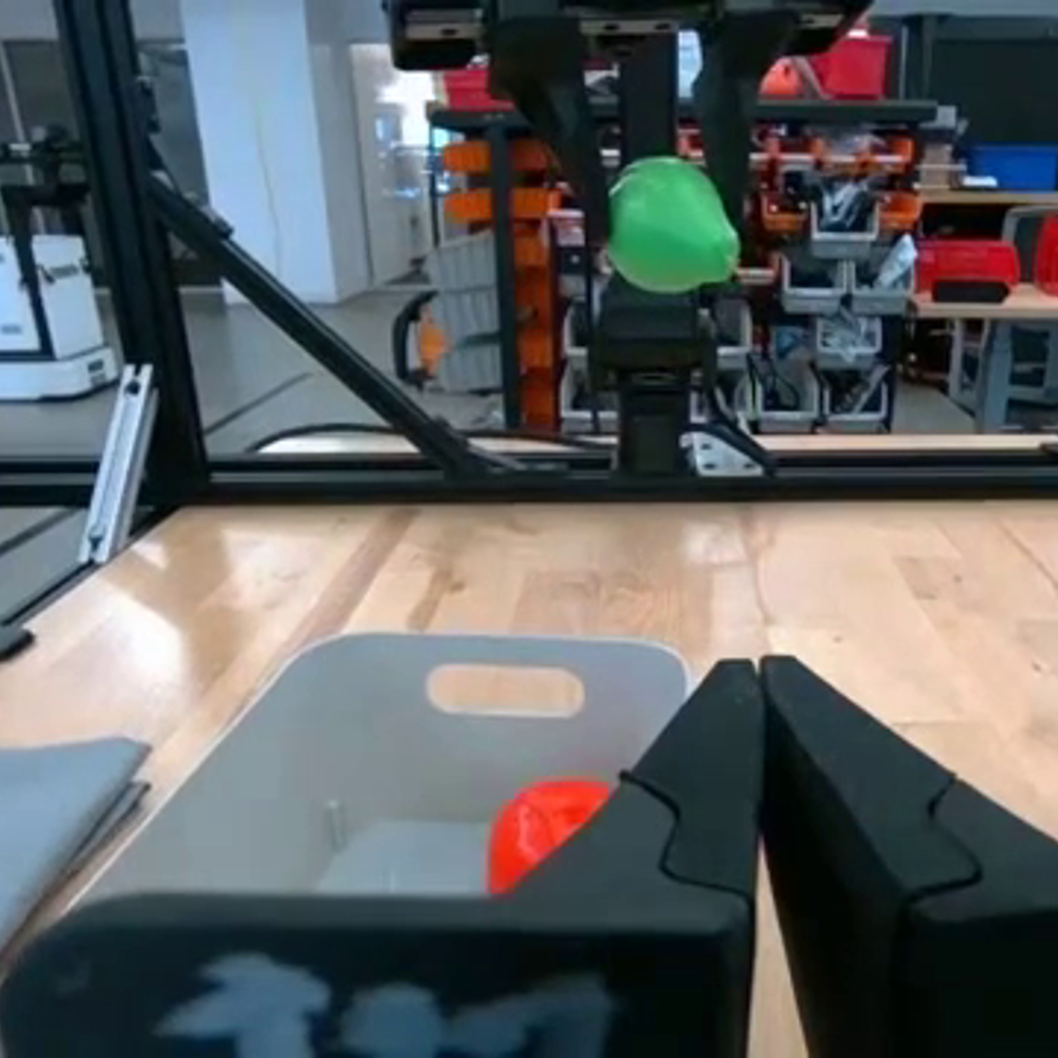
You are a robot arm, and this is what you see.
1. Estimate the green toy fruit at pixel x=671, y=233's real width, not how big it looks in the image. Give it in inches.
Roughly 1.7 inches
